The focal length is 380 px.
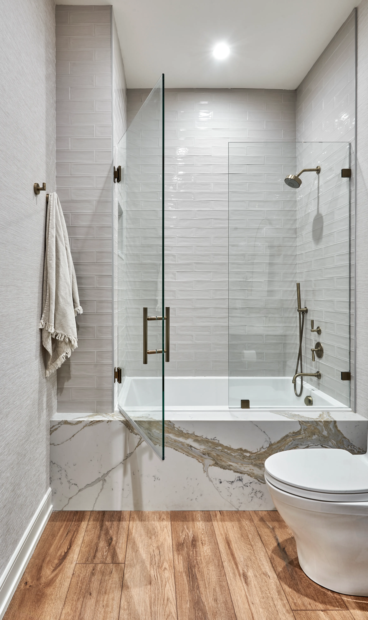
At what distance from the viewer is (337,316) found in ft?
7.06

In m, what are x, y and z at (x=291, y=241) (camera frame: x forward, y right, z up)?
(2.20, 0.63, 0.40)

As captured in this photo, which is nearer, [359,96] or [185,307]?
[359,96]

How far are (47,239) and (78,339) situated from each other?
1.87 feet

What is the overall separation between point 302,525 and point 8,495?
3.59 ft

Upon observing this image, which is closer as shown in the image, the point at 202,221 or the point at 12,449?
the point at 12,449

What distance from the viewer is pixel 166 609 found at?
133 cm

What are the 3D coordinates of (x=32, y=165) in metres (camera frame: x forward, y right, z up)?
(1.61, -0.65, 0.62)

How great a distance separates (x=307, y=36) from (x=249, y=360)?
79.8 inches

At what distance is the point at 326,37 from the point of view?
2324mm

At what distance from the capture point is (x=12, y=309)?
141cm

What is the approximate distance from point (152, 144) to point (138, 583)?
1.79 meters

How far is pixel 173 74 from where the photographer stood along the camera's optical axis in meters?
2.74

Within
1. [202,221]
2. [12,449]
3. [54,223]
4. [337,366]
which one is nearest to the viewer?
[12,449]

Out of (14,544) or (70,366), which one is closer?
(14,544)

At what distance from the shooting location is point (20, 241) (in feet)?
4.85

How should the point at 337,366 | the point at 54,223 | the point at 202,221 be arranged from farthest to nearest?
the point at 202,221, the point at 337,366, the point at 54,223

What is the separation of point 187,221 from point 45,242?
56.1 inches

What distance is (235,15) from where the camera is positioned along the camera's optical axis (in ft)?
7.05

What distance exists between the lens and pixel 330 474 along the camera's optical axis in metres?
1.47

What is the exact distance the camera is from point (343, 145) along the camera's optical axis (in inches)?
83.3

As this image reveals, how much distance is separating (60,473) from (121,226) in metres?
1.37

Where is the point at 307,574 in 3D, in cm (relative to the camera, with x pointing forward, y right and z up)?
(150, 49, -106)
